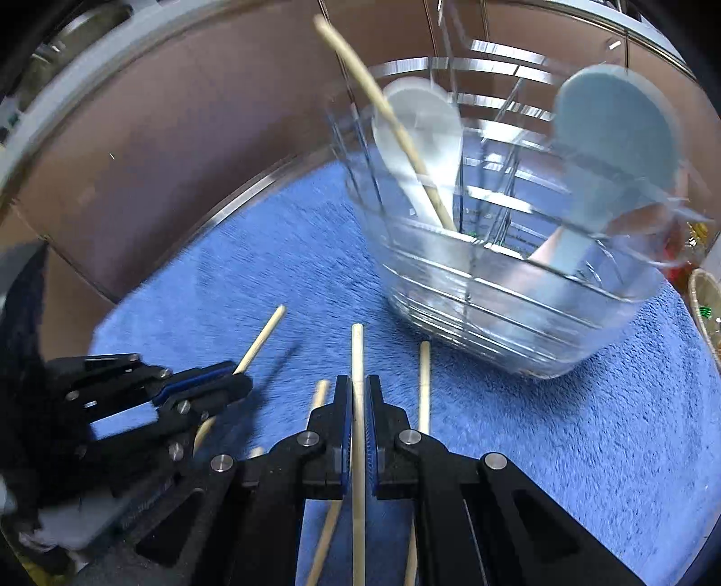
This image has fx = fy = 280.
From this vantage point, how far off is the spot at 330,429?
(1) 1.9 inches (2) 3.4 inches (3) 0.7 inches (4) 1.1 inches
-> 2
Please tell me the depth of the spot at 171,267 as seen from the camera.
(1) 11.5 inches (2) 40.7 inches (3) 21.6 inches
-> 1
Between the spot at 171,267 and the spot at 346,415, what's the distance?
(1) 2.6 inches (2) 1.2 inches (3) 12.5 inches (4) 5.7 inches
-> 3
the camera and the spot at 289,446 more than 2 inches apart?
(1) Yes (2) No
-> 1
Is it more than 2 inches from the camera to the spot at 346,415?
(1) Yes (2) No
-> 1
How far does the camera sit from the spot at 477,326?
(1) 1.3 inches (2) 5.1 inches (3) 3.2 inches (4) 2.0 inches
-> 2
